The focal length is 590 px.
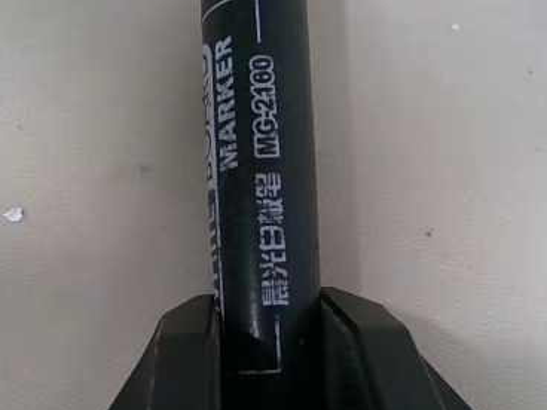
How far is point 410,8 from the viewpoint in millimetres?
113

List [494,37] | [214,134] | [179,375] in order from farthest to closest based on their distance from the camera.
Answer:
[494,37] > [214,134] > [179,375]

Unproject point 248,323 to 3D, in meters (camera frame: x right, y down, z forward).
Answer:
(-0.004, 0.017, 0.085)

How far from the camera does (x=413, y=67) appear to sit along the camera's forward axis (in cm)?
11.1

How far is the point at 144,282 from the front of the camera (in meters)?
0.100

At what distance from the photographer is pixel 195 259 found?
102 mm

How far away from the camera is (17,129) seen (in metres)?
0.106

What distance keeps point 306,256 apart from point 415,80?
4.2 centimetres

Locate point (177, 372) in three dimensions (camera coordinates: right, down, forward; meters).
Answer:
(-0.011, 0.020, 0.067)

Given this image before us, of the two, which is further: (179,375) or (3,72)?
(3,72)

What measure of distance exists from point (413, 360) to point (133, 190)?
5.7 centimetres

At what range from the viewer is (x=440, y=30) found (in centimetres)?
11.3

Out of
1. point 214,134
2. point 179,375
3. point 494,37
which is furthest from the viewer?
point 494,37

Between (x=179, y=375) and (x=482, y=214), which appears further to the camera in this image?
(x=482, y=214)

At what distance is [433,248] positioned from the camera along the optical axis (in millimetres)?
105

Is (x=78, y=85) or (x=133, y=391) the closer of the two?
(x=133, y=391)

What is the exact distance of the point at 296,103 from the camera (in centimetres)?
9.2

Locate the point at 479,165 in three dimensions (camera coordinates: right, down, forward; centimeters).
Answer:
(3.6, -0.7, 10.8)

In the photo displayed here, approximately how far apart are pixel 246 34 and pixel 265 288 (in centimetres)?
3.9

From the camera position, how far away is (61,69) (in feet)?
0.356

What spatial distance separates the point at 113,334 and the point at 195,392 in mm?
38

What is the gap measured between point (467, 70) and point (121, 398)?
0.084 meters
